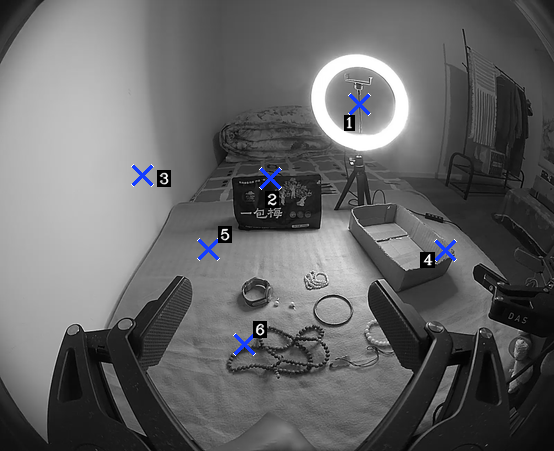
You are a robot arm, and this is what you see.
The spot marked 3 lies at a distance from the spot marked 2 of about thirty-seven centimetres.
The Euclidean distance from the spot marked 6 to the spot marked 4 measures forty-six centimetres.
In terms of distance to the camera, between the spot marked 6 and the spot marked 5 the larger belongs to the spot marked 5.
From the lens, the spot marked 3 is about fifty-one centimetres away.
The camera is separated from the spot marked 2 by fifty-four centimetres.
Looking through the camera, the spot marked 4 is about thirty-seven centimetres away.
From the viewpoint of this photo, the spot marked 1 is forty-five centimetres away.
